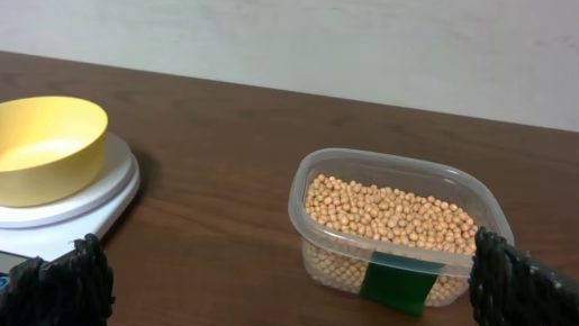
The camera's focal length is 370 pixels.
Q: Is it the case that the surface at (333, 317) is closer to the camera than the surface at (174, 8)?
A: yes
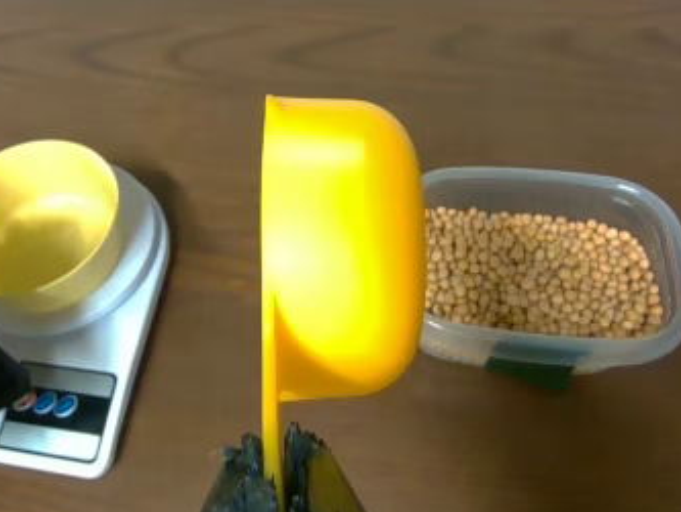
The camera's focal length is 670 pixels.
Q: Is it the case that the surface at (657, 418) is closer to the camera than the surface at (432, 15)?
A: yes
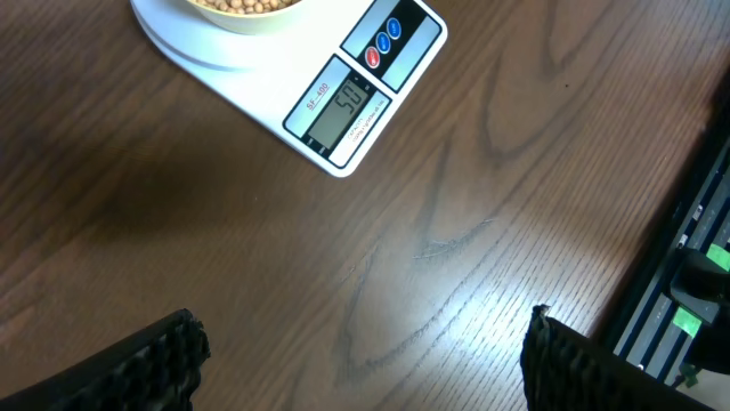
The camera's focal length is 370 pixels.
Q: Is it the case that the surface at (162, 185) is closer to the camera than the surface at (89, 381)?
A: no
